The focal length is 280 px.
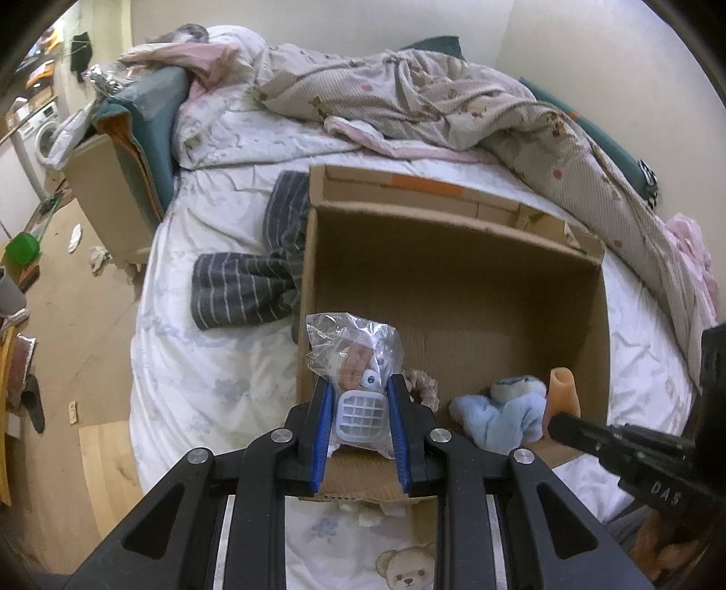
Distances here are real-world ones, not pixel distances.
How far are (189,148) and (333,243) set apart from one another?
0.45 meters

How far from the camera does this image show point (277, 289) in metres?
0.29

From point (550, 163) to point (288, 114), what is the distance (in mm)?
672

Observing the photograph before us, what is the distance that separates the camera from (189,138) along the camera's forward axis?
14.35 inches

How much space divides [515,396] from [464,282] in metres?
0.13

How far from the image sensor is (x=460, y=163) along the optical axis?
1.874 feet

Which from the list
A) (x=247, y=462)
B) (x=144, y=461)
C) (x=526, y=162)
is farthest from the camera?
(x=526, y=162)

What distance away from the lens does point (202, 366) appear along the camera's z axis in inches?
9.81

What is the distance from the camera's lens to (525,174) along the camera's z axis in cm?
56.7

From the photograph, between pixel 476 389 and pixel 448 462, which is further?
pixel 476 389

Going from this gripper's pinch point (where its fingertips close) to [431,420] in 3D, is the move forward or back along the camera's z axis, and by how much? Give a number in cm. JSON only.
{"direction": "back", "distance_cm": 4.4}

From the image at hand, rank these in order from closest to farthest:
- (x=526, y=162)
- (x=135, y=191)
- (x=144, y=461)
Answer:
(x=144, y=461)
(x=135, y=191)
(x=526, y=162)

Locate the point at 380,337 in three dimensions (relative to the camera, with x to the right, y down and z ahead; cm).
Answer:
(0.9, 1.2, 11.6)

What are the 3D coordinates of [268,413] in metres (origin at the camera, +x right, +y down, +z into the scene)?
(-0.085, 0.097, 0.238)

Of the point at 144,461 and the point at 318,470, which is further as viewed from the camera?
the point at 144,461

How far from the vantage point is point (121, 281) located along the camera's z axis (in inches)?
31.26

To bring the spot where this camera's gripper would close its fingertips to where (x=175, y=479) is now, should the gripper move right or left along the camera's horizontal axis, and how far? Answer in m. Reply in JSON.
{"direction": "left", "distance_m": 0.049}

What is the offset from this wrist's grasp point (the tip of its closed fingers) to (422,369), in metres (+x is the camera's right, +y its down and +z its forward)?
(0.061, 0.023, 0.131)

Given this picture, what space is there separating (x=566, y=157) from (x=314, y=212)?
25.74 inches

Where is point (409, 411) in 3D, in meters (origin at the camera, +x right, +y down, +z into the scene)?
(0.017, 0.035, 0.091)

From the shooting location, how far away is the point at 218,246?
33.4 centimetres

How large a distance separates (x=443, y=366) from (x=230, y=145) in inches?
22.40

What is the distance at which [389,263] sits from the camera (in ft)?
0.84

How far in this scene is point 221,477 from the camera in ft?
0.20

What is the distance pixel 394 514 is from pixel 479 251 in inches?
9.10

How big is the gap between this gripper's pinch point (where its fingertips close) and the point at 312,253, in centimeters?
8.6

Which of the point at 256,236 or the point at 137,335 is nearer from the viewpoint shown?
the point at 137,335
